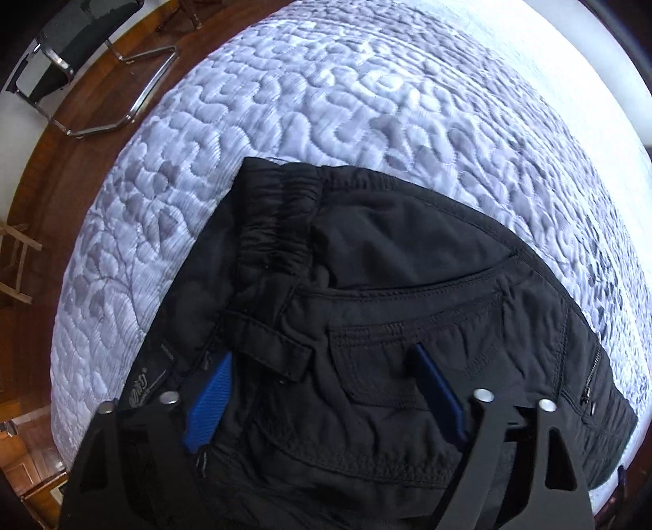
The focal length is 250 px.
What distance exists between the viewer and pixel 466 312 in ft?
0.39

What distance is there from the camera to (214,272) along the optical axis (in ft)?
0.39

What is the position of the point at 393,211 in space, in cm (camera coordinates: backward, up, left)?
(-11.8, 3.2, -3.3)

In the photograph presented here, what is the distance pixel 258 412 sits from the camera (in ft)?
0.37

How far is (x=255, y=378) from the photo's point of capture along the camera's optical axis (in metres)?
0.11

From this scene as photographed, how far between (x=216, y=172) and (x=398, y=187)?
0.10 m

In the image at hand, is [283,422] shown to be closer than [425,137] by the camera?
Yes

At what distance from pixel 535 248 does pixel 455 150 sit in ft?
0.29

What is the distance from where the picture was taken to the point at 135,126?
0.428 feet

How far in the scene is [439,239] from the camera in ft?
0.38

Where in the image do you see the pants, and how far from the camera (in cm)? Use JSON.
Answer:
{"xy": [367, 326], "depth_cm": 11.4}

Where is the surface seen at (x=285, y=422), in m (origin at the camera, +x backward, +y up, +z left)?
(-0.110, -0.073, 0.020)

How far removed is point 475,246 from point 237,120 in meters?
0.16

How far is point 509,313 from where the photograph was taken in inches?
4.80

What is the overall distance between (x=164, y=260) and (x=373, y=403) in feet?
0.44

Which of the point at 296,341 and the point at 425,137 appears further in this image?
the point at 425,137

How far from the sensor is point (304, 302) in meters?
0.11
